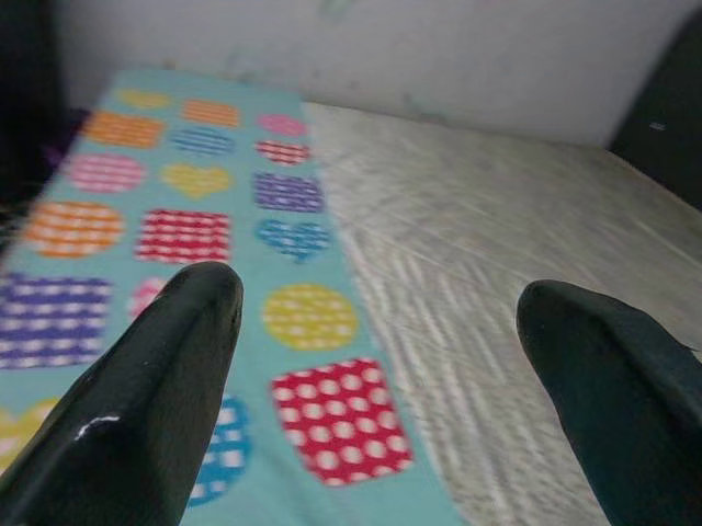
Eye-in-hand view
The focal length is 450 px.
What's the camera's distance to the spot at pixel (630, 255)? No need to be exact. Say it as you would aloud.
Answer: One hundred one centimetres
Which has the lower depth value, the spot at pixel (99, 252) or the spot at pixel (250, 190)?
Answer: The spot at pixel (99, 252)
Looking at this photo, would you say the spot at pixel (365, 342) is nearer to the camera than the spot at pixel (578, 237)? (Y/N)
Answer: Y
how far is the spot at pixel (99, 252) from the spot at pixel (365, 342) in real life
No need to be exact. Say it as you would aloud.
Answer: Thirty-nine centimetres
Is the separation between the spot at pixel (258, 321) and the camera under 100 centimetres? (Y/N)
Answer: Y
